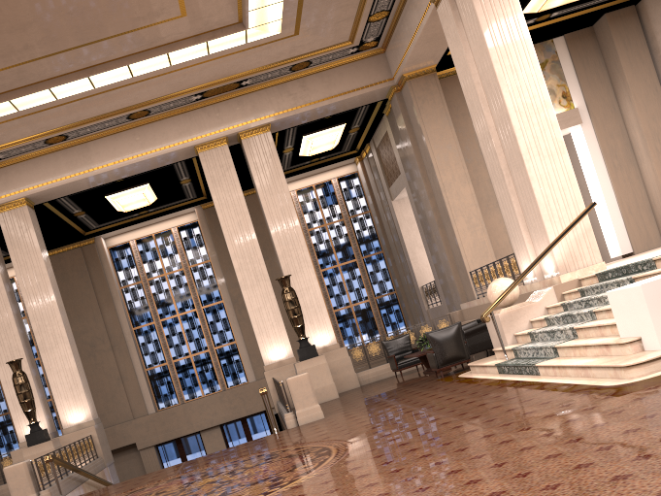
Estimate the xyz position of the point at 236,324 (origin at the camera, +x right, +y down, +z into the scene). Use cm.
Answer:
(-289, 235, 2602)

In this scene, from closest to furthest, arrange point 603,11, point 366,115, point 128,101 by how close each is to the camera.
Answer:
point 128,101 → point 603,11 → point 366,115

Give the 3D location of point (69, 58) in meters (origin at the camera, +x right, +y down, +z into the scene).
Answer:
(-4.71, -3.39, 15.60)

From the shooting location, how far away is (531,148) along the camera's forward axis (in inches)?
539

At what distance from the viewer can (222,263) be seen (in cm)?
2619

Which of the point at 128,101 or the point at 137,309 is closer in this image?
the point at 128,101

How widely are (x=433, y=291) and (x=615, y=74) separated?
698 cm

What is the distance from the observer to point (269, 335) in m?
19.3

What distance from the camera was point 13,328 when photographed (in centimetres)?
1883

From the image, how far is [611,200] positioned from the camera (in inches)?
807

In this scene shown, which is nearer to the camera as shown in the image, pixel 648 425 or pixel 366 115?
pixel 648 425

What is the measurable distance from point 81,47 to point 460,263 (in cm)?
932

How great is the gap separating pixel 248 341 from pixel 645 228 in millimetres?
11692

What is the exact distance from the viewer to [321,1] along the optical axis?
16.6 meters

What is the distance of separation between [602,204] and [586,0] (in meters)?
4.54

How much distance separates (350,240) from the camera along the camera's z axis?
27.2 meters

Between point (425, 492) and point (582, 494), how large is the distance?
146 cm

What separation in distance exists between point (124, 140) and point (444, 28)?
307 inches

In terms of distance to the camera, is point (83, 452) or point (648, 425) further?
point (83, 452)

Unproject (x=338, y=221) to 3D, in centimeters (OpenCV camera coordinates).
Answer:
(23, -80, 2730)

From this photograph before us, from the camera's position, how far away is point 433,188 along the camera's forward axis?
65.6ft

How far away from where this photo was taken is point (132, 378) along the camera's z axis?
25473 mm

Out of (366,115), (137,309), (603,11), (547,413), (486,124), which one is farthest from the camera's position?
(137,309)
